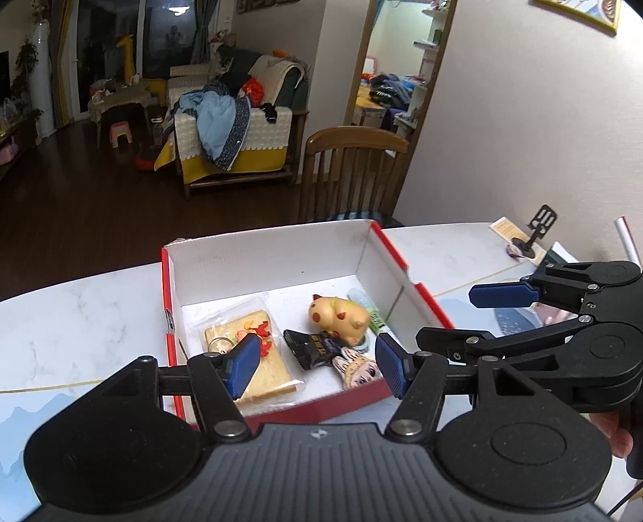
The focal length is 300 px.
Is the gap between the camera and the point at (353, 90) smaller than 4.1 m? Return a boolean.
true
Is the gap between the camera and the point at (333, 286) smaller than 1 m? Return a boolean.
true
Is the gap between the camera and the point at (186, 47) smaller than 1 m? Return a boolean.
false
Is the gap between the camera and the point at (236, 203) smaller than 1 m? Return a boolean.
false
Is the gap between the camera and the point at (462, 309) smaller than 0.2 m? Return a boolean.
false
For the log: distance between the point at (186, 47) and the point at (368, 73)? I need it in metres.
2.86
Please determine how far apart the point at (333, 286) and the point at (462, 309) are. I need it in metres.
0.23
